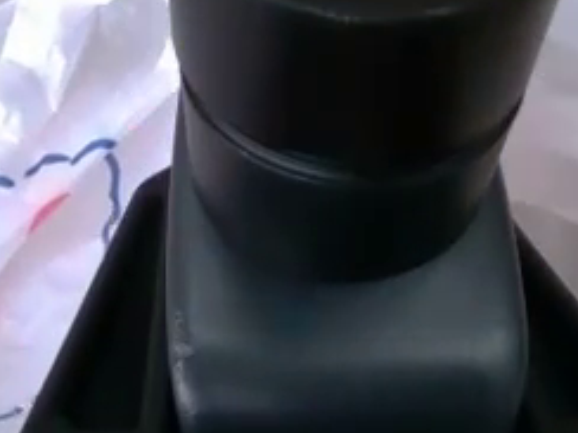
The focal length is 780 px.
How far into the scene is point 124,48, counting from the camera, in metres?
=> ~0.148 metres.
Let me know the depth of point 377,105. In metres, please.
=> ~0.056 metres.
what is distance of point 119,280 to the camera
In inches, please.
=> ~3.8 inches.
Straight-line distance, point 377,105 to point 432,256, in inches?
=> ~1.0 inches.
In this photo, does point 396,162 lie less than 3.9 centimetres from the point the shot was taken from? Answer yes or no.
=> No.
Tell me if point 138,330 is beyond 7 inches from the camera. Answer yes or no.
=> No.
